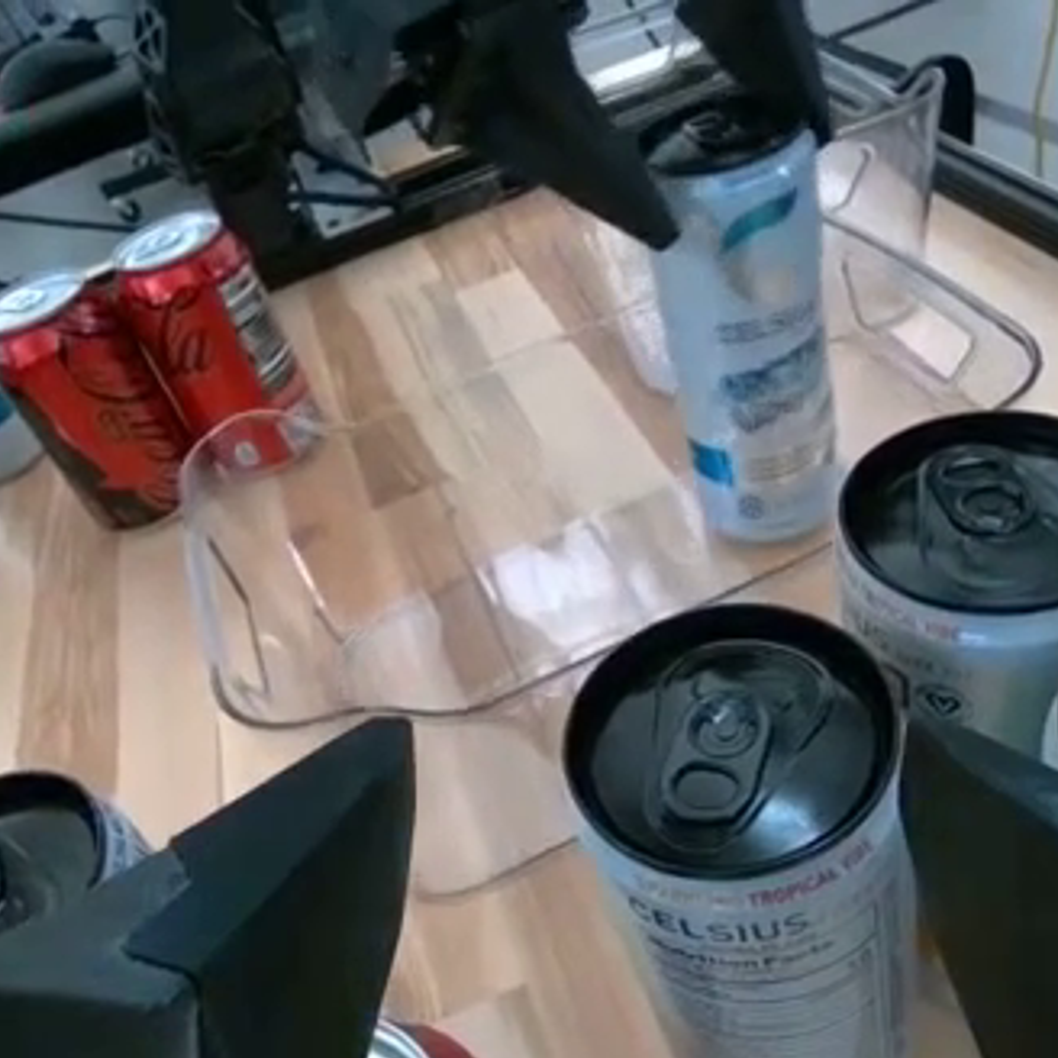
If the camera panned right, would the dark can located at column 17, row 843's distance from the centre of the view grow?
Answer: Yes
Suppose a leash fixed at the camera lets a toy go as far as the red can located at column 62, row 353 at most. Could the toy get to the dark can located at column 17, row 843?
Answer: Yes
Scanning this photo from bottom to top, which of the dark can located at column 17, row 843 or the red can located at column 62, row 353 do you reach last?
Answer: The red can
